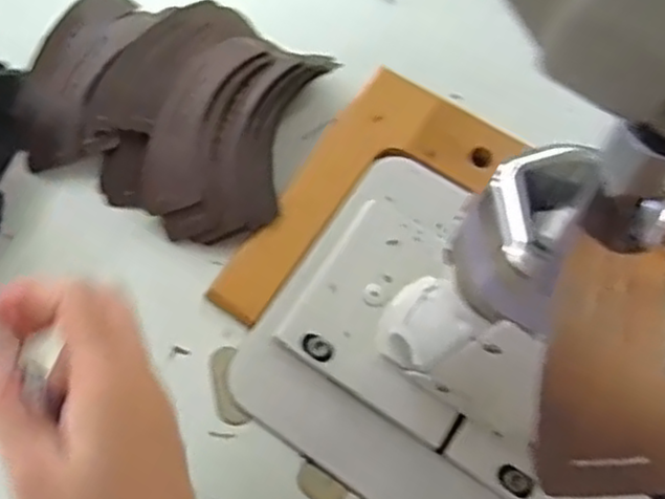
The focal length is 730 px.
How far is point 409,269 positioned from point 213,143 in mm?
134

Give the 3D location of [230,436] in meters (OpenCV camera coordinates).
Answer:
(-0.054, 0.096, 0.376)

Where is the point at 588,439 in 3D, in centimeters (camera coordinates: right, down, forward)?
(6.4, 4.8, 20.2)

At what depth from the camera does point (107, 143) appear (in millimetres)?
420

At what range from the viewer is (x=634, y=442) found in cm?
20.2

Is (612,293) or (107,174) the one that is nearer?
(612,293)

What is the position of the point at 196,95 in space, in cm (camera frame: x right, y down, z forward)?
(-8.3, -9.3, 42.9)

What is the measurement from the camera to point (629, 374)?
0.21 metres

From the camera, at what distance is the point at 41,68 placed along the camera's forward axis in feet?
1.43

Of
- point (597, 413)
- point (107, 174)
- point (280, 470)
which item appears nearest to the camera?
point (597, 413)

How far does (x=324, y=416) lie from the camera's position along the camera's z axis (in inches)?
15.14

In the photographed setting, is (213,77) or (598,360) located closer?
(598,360)

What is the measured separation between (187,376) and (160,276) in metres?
0.06

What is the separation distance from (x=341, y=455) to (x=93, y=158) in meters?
0.22

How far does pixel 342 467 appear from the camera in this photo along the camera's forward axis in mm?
377

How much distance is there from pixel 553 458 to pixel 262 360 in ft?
0.69

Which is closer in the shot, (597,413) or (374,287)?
(597,413)

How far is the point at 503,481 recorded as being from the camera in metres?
0.38

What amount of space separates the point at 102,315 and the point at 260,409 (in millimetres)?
145

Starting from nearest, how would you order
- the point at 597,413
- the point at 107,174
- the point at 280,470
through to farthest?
the point at 597,413
the point at 280,470
the point at 107,174

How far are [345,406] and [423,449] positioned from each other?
1.71 inches

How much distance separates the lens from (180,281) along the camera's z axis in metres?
0.41

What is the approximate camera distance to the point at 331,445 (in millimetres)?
380
